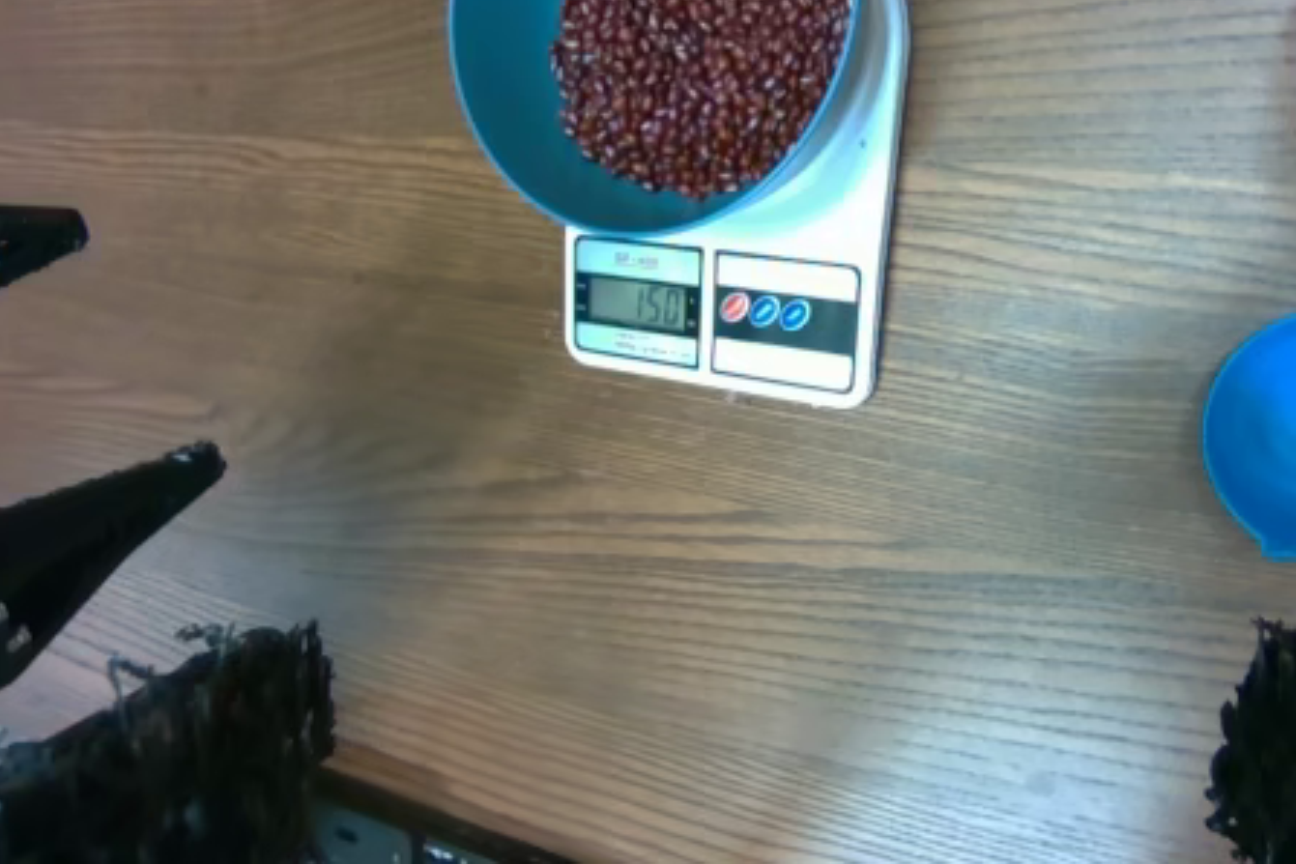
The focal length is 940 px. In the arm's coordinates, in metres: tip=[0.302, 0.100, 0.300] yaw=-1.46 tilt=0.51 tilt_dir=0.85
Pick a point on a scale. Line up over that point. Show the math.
Scale: pixel (729, 308)
Spot straight below the gripper: (1058, 382)
Error right in the image ≈ -0.140 m
Error up in the image ≈ 0.028 m
Image right, in the arm's axes = (cos(yaw), sin(yaw)) = (cos(-1.46), sin(-1.46)) = (0.111, -0.994)
Image up, in the arm's axes = (-sin(yaw), cos(yaw)) = (0.994, 0.111)
Move = error right × image right + error up × image up = -0.140 × (0.111, -0.994) + 0.028 × (0.994, 0.111) = (0.012, 0.142) m
New position = tip + move = (0.302, 0.100) + (0.012, 0.142) = (0.314, 0.242) m
Distance to move = √(0.012² + 0.142²) = 0.143 m
Lined up to begin with (within 0.02 m)? 0.143 ≥ 0.02, so no
